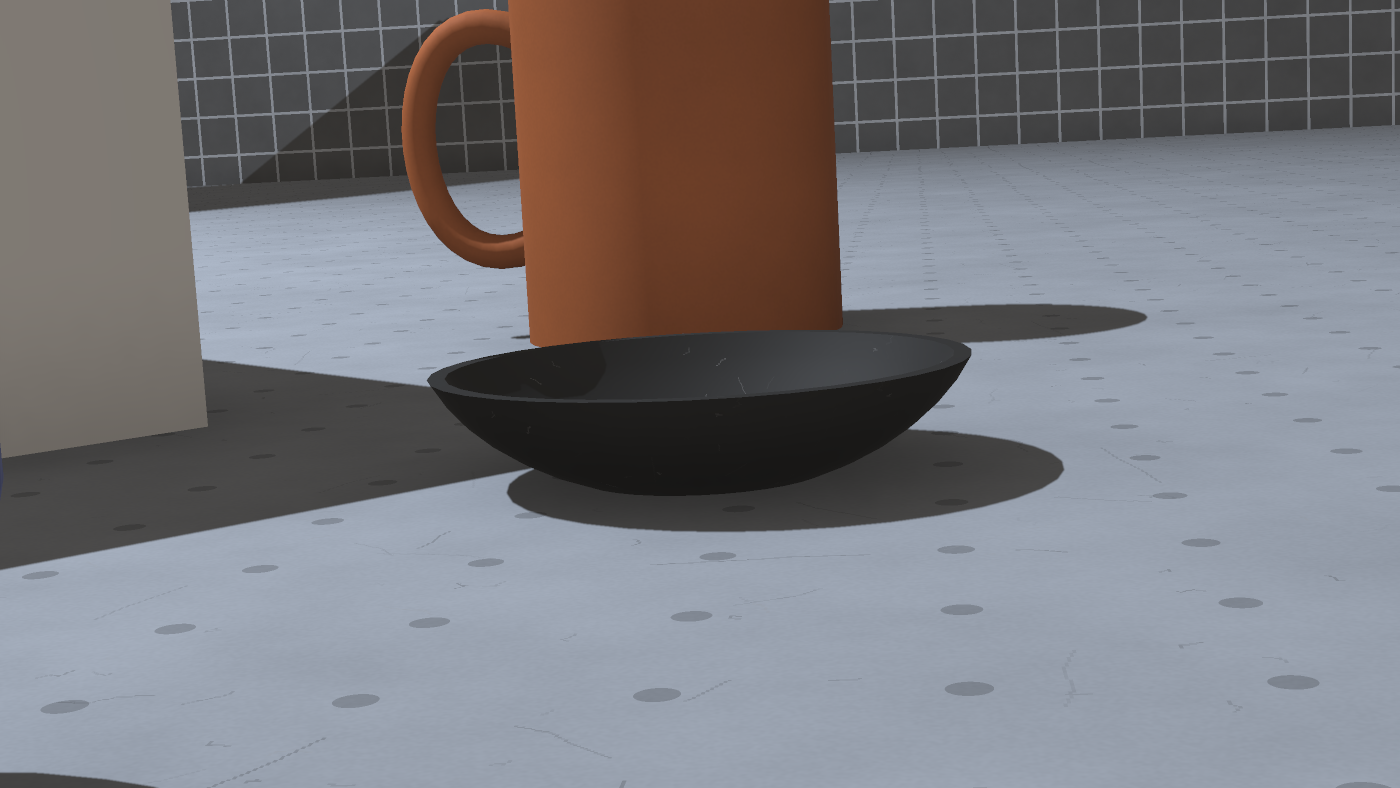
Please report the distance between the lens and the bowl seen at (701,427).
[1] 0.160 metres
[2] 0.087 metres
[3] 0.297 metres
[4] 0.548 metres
3
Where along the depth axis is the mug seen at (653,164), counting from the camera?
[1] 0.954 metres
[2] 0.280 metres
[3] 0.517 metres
3
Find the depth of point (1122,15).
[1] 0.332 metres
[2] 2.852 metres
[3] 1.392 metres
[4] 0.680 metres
2
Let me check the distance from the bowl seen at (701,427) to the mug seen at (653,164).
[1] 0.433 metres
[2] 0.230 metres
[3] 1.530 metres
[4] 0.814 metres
2
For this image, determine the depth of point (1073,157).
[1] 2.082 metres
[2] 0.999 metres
1
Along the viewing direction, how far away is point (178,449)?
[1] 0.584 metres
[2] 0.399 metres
2
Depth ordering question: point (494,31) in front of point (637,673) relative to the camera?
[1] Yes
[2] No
2
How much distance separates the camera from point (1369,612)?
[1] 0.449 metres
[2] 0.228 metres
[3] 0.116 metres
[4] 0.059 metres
2
